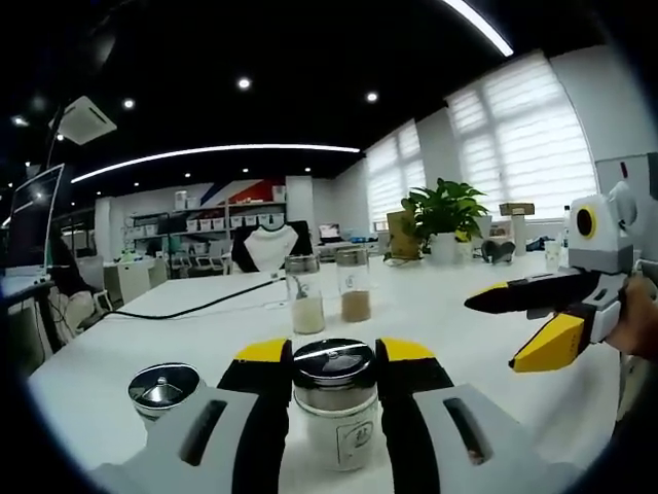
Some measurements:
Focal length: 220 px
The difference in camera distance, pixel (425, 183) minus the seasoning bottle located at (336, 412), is 283 cm.
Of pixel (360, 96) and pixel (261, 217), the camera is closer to pixel (360, 96).
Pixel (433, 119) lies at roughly 249 cm from the camera.
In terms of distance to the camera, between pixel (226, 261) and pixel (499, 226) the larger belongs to pixel (226, 261).
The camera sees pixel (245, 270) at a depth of 111 cm.
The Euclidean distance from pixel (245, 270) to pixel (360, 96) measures 299 cm.
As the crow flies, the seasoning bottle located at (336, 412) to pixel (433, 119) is 335 cm.
